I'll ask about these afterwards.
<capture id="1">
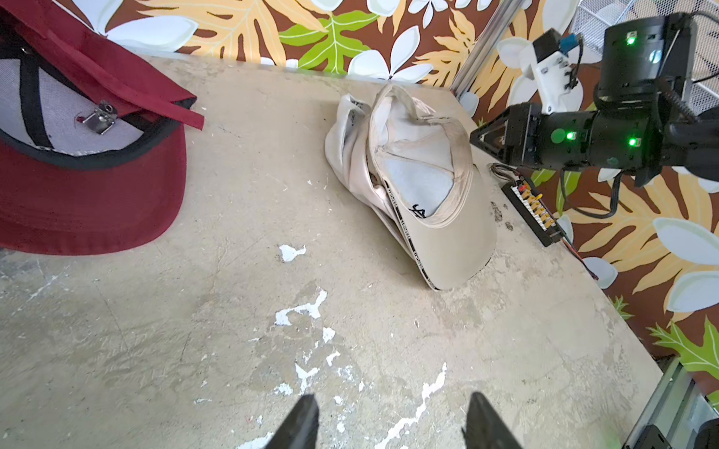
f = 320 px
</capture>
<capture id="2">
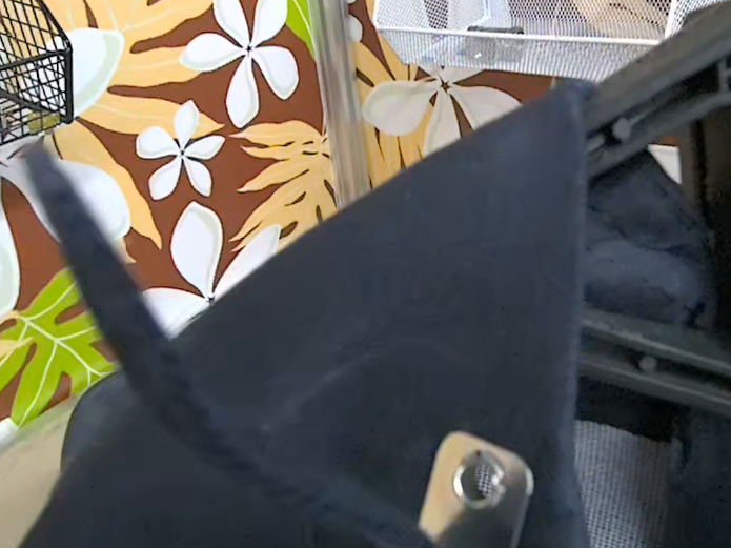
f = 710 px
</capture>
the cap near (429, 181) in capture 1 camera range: 19.3 inches
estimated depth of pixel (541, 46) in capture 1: 14.3 inches
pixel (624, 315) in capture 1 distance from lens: 24.1 inches
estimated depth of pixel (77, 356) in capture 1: 10.6 inches
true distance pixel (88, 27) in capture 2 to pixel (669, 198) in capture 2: 25.6 inches
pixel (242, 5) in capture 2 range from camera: 30.2 inches
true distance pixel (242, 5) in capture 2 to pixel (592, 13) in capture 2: 14.4 inches
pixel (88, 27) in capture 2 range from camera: 26.1 inches
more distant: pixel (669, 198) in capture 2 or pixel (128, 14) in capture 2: pixel (128, 14) in capture 2
